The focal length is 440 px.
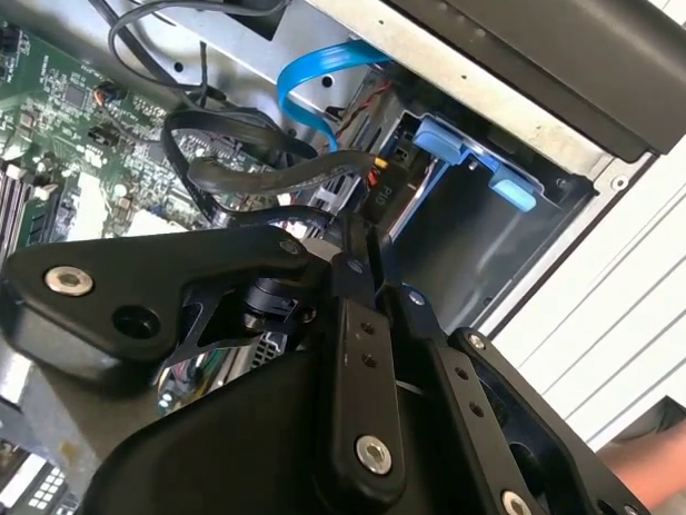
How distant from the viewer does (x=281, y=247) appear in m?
0.116

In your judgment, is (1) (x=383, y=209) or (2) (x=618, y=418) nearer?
(1) (x=383, y=209)

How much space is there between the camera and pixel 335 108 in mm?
200

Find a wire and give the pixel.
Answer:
(324, 165)

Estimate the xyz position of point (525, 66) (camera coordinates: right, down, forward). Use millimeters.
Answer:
(52, -55, 126)

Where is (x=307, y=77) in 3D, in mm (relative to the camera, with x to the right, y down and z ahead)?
(-11, -57, 139)

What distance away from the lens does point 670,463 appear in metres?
0.523

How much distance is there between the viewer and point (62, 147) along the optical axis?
0.296m

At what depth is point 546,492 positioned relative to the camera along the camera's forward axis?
0.090m

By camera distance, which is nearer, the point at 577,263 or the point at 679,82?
the point at 679,82

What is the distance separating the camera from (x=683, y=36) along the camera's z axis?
128 millimetres

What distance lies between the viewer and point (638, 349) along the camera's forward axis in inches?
14.31

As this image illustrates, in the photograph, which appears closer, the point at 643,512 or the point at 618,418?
the point at 643,512

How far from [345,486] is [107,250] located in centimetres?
5.9

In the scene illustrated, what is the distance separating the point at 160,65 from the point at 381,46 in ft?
0.692

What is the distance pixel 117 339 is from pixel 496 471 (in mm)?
64

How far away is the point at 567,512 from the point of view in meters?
0.081
